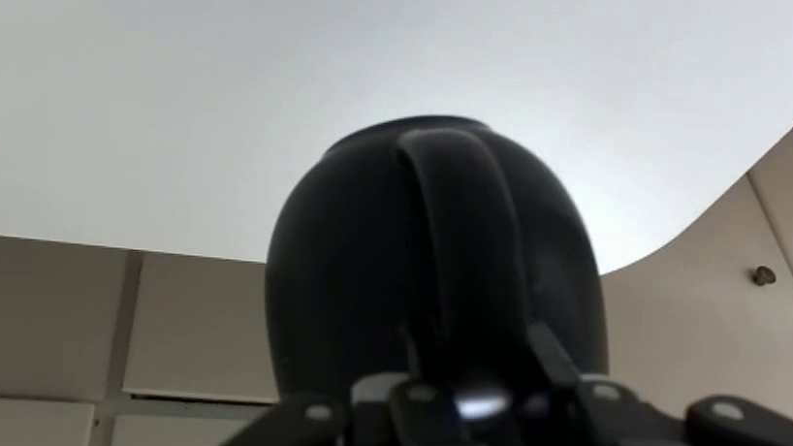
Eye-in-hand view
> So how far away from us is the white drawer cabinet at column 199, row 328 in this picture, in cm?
76.9
